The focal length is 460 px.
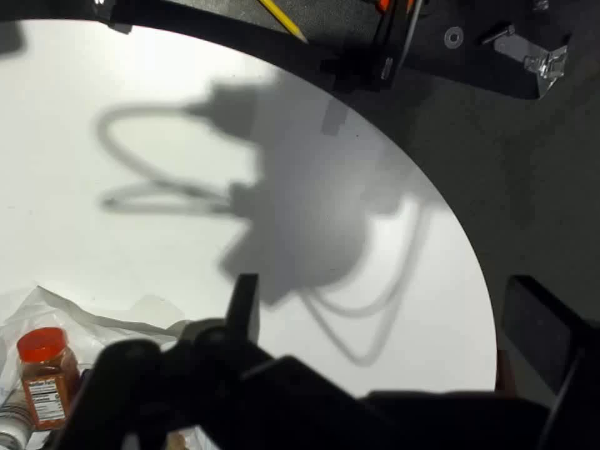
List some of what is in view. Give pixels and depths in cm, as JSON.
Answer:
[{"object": "white table", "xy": [20, 219], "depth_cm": 46.1}, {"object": "plastic bag", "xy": [85, 331], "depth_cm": 49.5}, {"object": "dark floor", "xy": [570, 206], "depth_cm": 148.9}]

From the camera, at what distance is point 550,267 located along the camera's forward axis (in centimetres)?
156.6

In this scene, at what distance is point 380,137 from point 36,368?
1.429 feet

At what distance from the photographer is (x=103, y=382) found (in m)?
0.096

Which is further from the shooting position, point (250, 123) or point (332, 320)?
point (332, 320)

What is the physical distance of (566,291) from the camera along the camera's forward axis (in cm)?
160.8

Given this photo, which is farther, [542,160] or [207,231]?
[542,160]

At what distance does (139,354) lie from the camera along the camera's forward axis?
105 millimetres

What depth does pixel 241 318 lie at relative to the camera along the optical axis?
4.94 inches

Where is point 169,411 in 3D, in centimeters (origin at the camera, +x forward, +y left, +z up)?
(11.1, 3.2, -4.6)

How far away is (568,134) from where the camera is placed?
1.402 m

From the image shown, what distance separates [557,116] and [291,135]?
1.209 metres

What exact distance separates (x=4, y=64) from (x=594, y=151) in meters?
1.558

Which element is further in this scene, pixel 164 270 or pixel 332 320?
pixel 332 320

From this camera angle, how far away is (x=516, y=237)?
1.508 m

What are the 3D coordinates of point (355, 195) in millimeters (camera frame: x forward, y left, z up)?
(511, -62, 33)

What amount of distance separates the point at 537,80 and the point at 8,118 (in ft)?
1.701

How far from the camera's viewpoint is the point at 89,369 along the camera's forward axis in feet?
1.720
